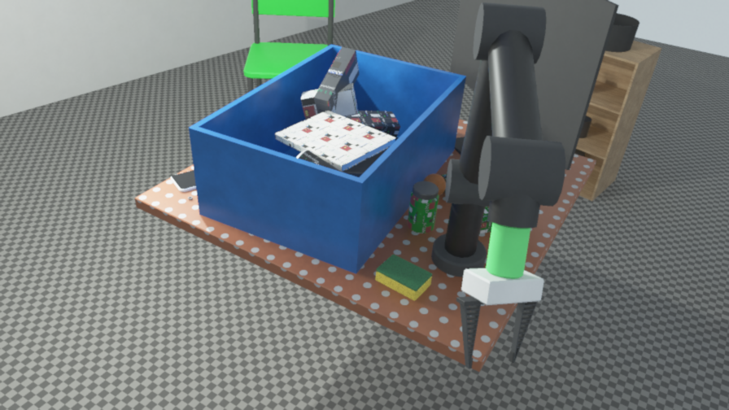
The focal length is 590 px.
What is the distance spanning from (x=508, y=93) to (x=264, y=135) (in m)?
0.785

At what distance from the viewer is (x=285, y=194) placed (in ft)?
3.874

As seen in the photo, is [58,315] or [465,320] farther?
[58,315]

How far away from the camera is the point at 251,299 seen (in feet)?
7.161

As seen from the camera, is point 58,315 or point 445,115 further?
point 58,315

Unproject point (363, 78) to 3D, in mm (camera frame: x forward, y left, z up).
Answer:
(1654, 3, 354)

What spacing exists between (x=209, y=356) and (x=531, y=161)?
1519mm

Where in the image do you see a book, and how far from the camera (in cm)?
(336, 139), 129.9 cm

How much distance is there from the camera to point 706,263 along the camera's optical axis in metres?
2.520

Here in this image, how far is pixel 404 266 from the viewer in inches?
46.58

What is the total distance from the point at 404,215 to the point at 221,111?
475 mm

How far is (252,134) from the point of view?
1411 millimetres

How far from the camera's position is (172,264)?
7.597ft

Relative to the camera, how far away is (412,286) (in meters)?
1.135

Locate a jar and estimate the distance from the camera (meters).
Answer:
(423, 207), 1.279 meters

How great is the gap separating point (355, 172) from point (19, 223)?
1733 mm

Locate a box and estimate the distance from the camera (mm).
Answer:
(337, 80), 1429 mm

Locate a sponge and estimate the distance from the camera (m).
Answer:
(403, 276), 1.157 m

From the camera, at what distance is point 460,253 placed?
3.951ft

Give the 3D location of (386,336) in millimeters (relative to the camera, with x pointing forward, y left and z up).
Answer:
(2073, -76, -461)

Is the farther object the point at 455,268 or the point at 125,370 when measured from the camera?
the point at 125,370
